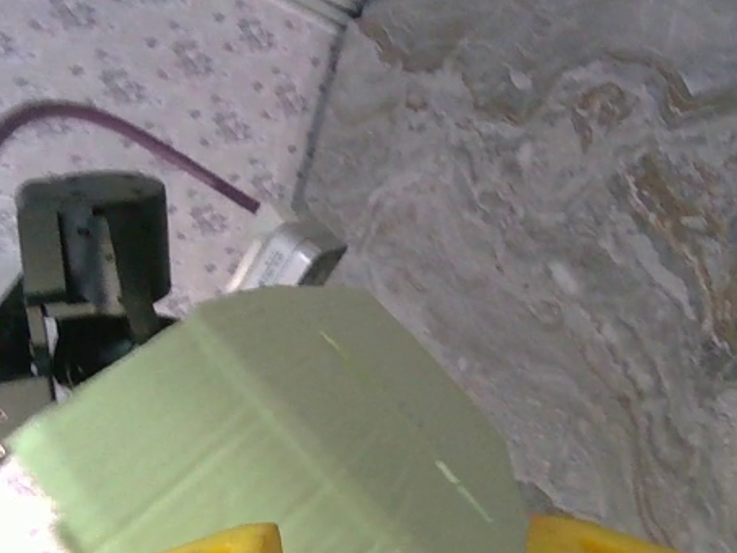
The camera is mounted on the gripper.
Pixel [410, 28] appears at a camera distance of 67.7 cm.
In this image, the depth of pixel [470, 122] is roughly 56.2 cm.
Along the camera's viewing axis, pixel [33, 137] is 68.8 cm out.
